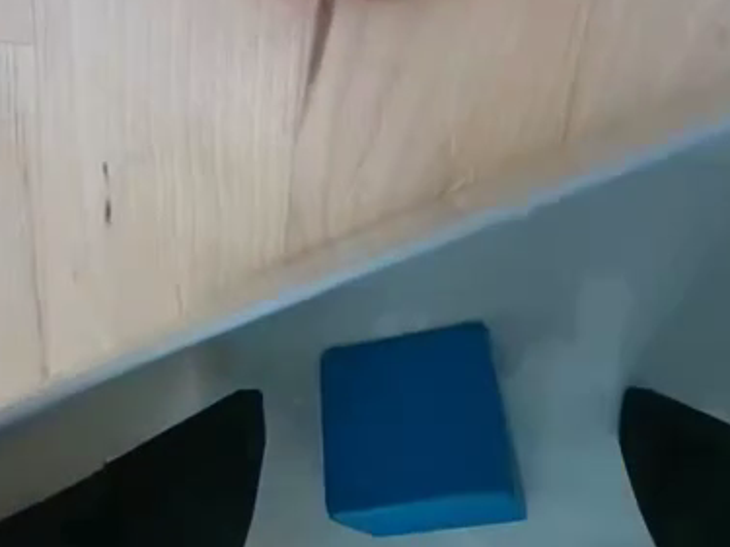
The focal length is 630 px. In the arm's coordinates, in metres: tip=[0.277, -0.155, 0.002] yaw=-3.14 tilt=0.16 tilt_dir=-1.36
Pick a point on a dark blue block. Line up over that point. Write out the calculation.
Dark blue block: at (415, 433)
Where the gripper would land: (434, 415)
Gap right in the image ~ -0.003 m
Gap up in the image ~ -0.003 m
Image right, in the arm's axes = (cos(yaw), sin(yaw)) = (cos(-3.14), sin(-3.14)) = (-1.000, -0.002)
Image up, in the arm's axes = (-sin(yaw), cos(yaw)) = (0.002, -1.000)
Move = gap right * image right + gap up * image up = -0.003 * (-1.000, -0.002) + (-0.003) * (0.002, -1.000) = (0.003, 0.003) m
Target = tip + move = (0.277, -0.155) + (0.003, 0.003) = (0.280, -0.152) m
Distance to move = sqrt(0.003**2 + 0.003**2) = 0.004 m
Already lined up (within 0.02 m)? 0.004 < 0.02, so yes
